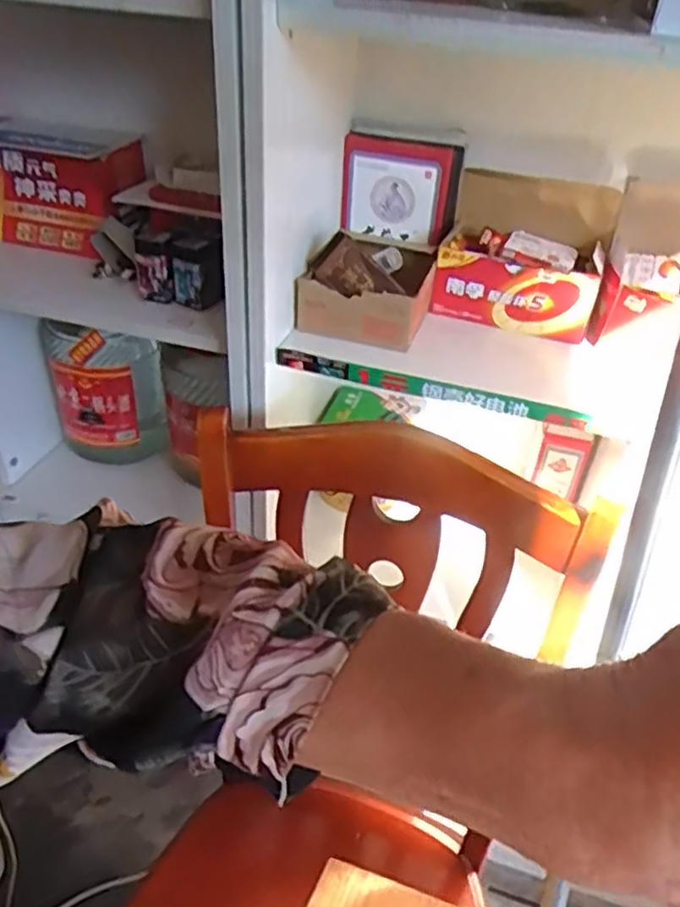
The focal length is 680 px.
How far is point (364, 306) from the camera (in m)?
0.763
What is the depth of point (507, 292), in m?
0.800
